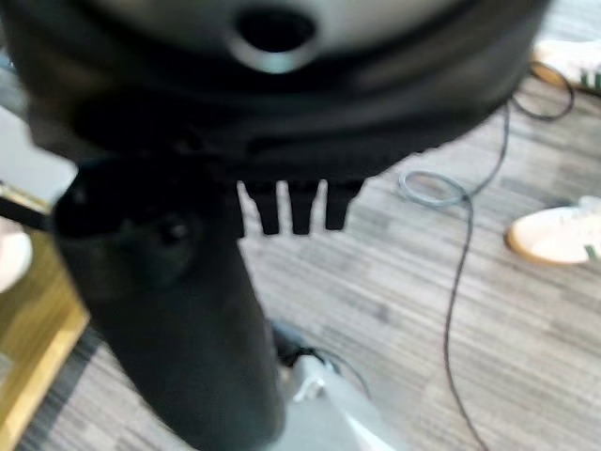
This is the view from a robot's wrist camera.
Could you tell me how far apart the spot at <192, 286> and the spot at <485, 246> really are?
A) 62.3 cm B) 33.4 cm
A
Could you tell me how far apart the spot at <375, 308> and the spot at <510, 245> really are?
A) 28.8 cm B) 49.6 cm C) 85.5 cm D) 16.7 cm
A
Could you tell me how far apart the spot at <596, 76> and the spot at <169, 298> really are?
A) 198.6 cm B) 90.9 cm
B
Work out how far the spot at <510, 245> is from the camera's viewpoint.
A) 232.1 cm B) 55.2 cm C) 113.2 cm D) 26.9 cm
B
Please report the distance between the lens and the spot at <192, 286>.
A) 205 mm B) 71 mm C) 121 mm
B
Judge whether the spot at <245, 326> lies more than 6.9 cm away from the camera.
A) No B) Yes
B
